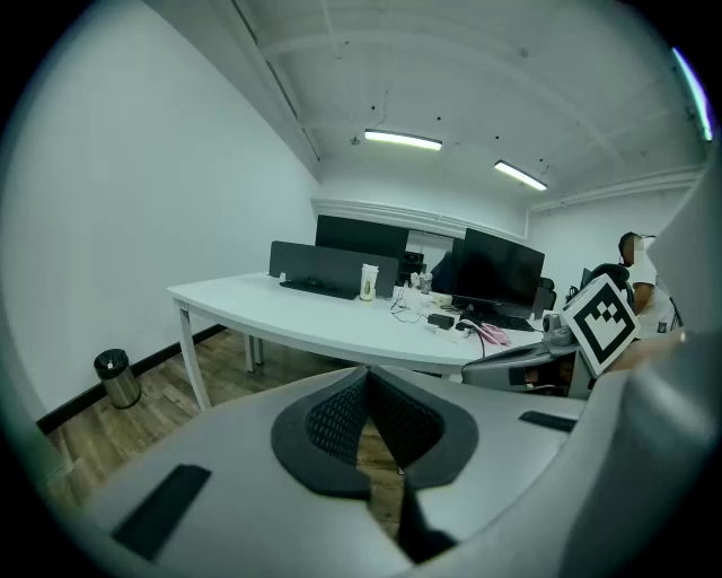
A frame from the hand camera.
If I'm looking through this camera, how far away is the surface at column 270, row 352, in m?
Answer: 1.39
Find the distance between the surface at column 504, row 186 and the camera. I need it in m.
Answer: 2.94
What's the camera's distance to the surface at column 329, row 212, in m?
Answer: 3.44
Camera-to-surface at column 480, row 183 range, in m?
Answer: 3.02
